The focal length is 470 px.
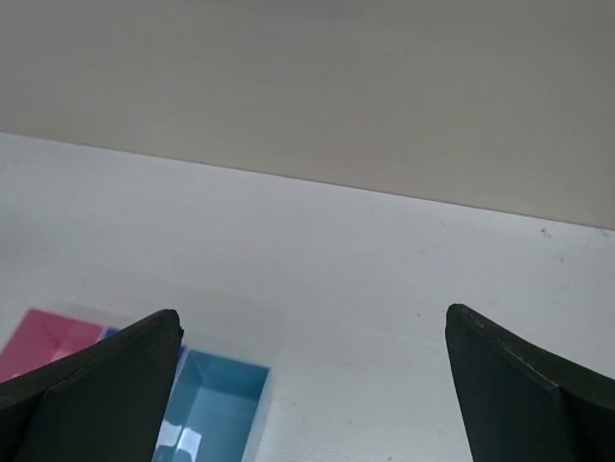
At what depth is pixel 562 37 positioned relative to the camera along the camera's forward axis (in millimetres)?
408

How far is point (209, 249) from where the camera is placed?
548 mm

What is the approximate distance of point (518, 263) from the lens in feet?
1.802

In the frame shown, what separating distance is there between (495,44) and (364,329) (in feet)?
0.986

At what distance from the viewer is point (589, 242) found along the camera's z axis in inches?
22.54

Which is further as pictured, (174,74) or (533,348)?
(174,74)

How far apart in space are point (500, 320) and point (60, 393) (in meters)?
0.494

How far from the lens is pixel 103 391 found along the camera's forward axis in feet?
0.323

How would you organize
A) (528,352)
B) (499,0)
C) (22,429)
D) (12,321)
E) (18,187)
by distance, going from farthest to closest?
(18,187), (12,321), (499,0), (528,352), (22,429)

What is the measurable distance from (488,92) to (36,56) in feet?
1.591

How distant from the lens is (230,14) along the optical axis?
0.454 m

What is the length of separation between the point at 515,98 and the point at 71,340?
488mm

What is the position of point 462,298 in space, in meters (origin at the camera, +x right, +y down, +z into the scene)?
(0.173, 0.075, 0.518)

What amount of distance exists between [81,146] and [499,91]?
1.709 ft

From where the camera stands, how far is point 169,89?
21.22 inches

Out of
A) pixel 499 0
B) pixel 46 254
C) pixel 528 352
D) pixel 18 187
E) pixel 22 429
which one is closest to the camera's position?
pixel 22 429

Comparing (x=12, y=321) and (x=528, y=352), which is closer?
(x=528, y=352)

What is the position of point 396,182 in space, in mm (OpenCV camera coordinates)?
(112, -60, 590)

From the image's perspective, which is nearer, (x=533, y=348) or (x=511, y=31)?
(x=533, y=348)

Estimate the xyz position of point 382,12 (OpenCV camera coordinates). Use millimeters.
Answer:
(66, -192, 423)

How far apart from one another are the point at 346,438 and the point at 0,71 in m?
0.557

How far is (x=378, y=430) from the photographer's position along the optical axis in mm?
427

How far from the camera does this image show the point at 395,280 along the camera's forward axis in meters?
0.530
